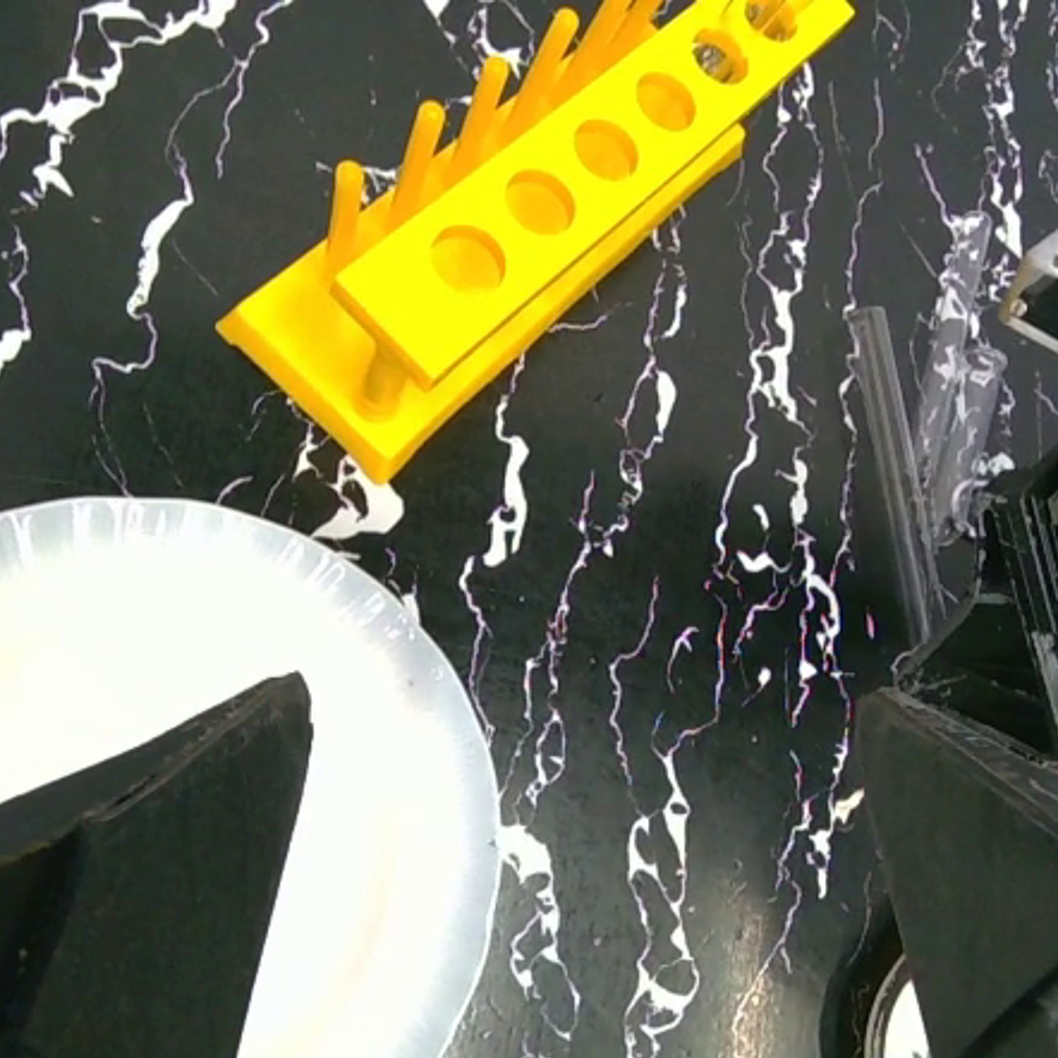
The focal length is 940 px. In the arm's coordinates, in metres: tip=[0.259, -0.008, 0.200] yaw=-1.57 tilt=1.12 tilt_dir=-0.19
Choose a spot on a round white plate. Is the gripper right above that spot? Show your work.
Round white plate: at (29, 645)
Where the gripper would land: (406, 745)
Error right in the picture ≈ -0.108 m
Error up in the picture ≈ 0.025 m
Picture right, in the arm's axes = (cos(yaw), sin(yaw)) = (cos(-1.57), sin(-1.57)) = (0.001, -1.000)
Picture up, in the arm's axes = (-sin(yaw), cos(yaw)) = (1.000, 0.001)
Move = error right * picture right + error up * picture up = -0.108 * (0.001, -1.000) + 0.025 * (1.000, 0.001) = (0.025, 0.108) m
New position = tip + move = (0.259, -0.008) + (0.025, 0.108) = (0.284, 0.100) m
Length of the move = sqrt(0.025^2 + 0.108^2) = 0.111 m
Lined up (within 0.02 m)? 0.111 >= 0.02, so no
